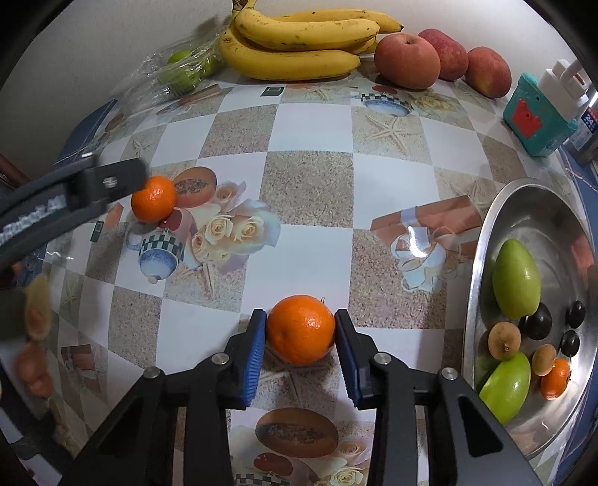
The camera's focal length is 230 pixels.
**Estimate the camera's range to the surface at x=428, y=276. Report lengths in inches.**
~5.1 inches

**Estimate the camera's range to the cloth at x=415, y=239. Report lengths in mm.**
~137 millimeters

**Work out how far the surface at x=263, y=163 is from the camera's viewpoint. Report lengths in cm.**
~16.7 centimeters

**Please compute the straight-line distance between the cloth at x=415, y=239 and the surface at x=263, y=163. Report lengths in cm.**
~12.5 centimeters

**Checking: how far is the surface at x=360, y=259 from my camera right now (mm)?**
~139 millimeters

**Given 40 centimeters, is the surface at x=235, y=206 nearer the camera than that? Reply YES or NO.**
YES

